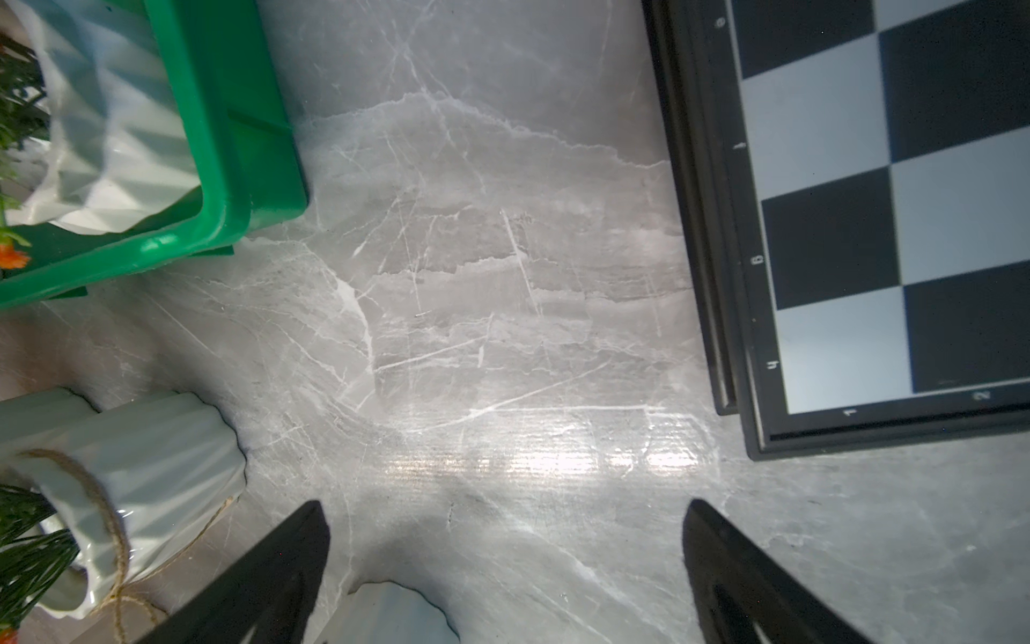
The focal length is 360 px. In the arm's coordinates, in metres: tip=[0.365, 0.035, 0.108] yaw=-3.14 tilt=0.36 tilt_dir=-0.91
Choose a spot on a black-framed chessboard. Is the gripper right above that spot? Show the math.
Black-framed chessboard: at (845, 112)
Where the gripper would land: (548, 385)
Error right in the picture ≈ 0.092 m
Error up in the picture ≈ 0.105 m
Picture right, in the arm's axes = (cos(yaw), sin(yaw)) = (cos(-3.14), sin(-3.14)) = (-1.000, -0.002)
Picture up, in the arm's axes = (-sin(yaw), cos(yaw)) = (0.002, -1.000)
Move = error right × picture right + error up × picture up = 0.092 × (-1.000, -0.002) + 0.105 × (0.002, -1.000) = (-0.092, -0.105) m
New position = tip + move = (0.365, 0.035) + (-0.092, -0.105) = (0.273, -0.070) m
Length of the move = √((-0.092)² + (-0.105)²) = 0.140 m
Lined up (within 0.02 m)? 0.140 ≥ 0.02, so no
